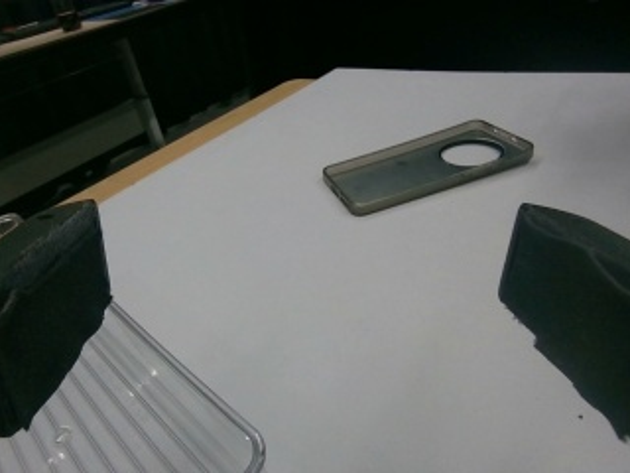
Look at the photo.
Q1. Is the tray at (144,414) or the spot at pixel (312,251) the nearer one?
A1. The tray at (144,414).

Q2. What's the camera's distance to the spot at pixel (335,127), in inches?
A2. It's 20in away.

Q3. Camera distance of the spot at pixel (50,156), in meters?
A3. Roughly 1.56m.

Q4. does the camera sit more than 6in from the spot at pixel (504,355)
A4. yes

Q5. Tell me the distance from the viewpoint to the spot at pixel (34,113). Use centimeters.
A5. The spot at pixel (34,113) sits about 175cm away.

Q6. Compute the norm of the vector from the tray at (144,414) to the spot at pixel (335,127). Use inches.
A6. 15in

